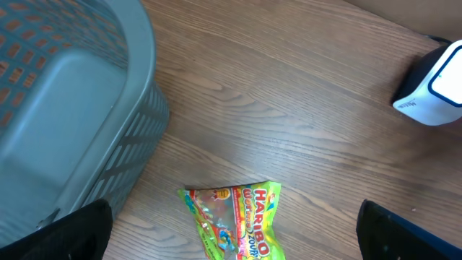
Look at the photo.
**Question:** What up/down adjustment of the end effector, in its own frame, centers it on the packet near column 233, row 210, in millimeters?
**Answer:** down 216

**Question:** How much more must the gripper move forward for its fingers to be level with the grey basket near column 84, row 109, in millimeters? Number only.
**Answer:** 334

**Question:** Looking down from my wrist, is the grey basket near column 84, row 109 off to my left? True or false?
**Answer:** True.

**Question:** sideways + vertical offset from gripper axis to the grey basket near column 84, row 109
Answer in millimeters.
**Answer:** left 277, down 81

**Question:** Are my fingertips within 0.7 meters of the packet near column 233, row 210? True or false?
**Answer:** True.

